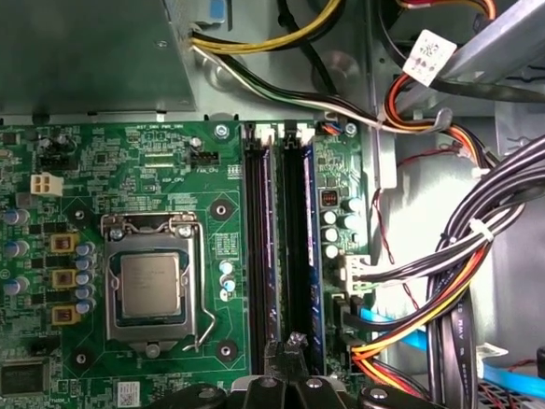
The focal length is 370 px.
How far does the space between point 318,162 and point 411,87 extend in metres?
0.060

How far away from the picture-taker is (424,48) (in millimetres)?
140

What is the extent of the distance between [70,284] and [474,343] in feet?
0.620

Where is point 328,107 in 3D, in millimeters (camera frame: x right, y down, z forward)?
(30, -53, 206)

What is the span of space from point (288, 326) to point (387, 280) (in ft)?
0.200

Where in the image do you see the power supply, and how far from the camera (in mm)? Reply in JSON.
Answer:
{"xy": [76, 49], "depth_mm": 138}

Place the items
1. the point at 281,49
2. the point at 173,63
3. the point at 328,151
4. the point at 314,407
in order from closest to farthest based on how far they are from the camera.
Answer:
the point at 314,407 < the point at 173,63 < the point at 281,49 < the point at 328,151

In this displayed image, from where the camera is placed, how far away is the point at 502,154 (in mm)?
175

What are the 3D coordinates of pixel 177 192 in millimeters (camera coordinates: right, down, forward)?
(-52, -6, 201)

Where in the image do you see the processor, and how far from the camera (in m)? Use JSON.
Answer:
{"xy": [151, 286], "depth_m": 0.189}

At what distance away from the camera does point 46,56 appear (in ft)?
0.469

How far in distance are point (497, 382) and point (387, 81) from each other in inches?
6.61

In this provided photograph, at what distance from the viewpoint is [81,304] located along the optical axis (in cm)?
18.2

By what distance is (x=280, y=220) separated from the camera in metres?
0.199

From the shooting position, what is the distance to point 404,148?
0.231 meters

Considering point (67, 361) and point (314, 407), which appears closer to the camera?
point (314, 407)

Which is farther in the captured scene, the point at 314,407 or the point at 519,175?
the point at 519,175

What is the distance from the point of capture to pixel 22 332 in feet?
0.608

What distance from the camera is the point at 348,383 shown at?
0.650 feet
